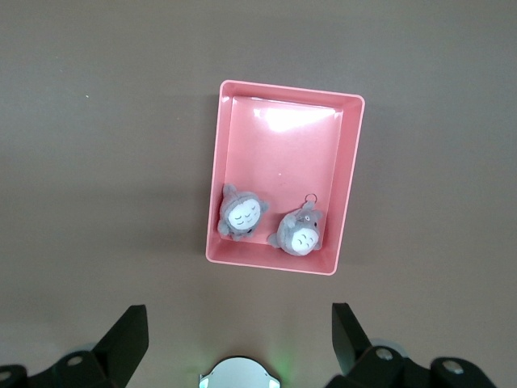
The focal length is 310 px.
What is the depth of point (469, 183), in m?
0.63
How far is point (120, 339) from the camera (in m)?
0.12
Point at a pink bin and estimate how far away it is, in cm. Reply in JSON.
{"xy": [286, 141], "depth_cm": 62.6}
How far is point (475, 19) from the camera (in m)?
0.57
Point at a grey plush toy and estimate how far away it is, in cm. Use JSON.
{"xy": [241, 212], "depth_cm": 58.9}
